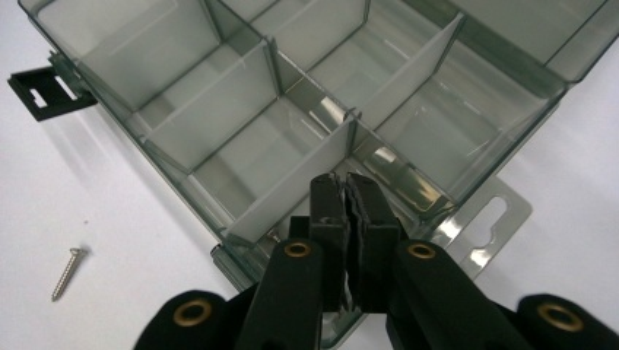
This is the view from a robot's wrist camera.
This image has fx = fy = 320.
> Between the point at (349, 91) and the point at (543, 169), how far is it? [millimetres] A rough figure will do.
100 mm
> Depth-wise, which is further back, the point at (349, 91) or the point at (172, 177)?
the point at (349, 91)
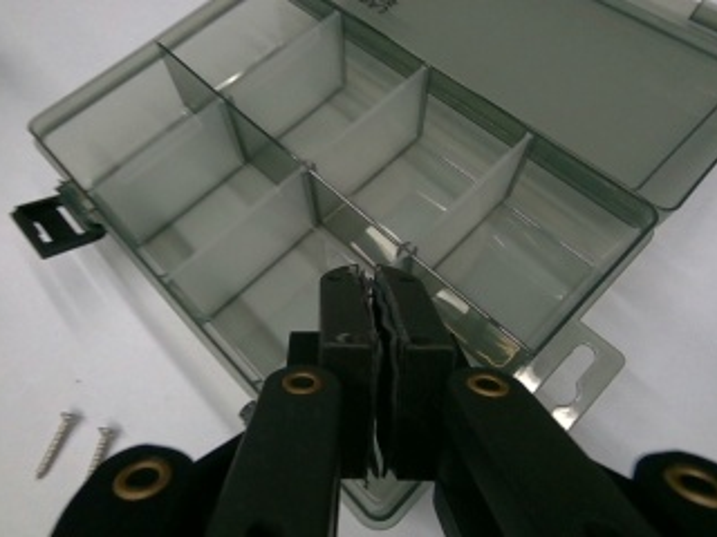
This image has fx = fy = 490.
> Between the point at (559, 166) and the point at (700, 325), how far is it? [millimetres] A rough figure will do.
79 mm
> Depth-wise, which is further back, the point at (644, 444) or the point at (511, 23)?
the point at (511, 23)
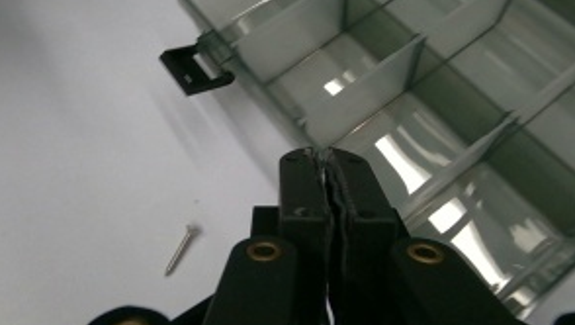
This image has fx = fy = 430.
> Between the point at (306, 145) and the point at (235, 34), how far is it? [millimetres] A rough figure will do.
94 mm
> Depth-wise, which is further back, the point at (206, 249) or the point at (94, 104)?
the point at (94, 104)
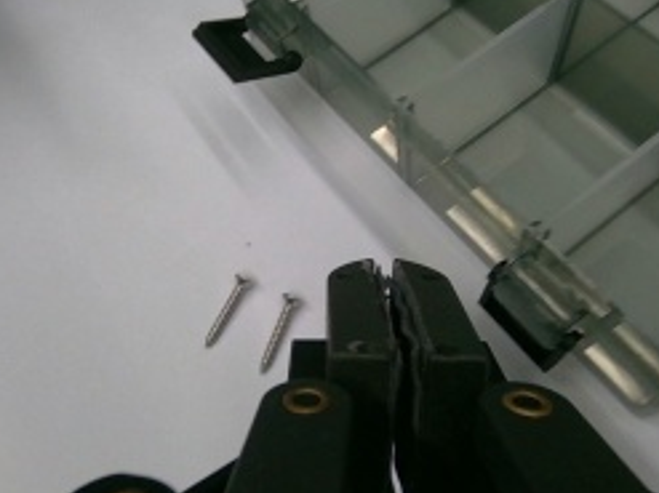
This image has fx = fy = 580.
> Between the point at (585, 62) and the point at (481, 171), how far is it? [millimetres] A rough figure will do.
45 mm
